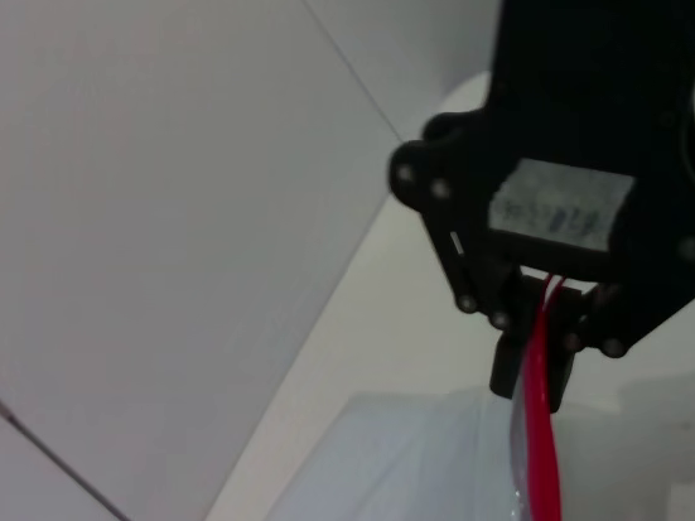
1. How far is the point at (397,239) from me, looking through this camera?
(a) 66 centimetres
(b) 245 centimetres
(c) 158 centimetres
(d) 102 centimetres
(a)
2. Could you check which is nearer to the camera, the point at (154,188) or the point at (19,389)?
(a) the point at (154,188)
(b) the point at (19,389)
(b)
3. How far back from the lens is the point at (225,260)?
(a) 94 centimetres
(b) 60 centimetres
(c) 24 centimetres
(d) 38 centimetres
(b)
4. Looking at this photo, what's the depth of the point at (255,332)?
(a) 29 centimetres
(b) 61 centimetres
(b)
